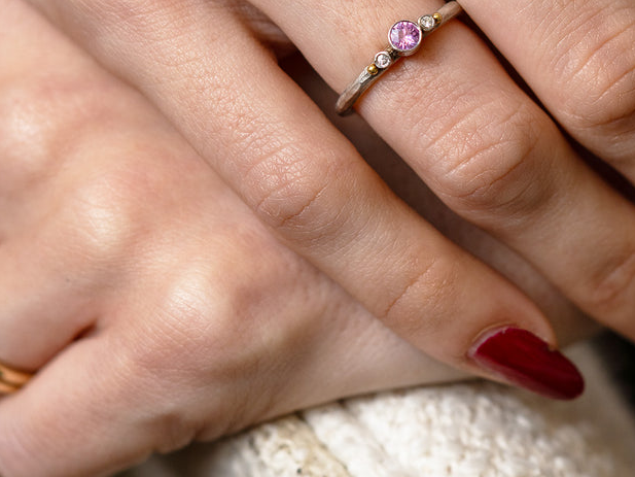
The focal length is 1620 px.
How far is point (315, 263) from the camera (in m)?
0.193
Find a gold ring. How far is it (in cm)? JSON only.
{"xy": [396, 50], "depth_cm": 18.6}
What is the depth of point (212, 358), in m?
0.188
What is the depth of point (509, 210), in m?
0.191
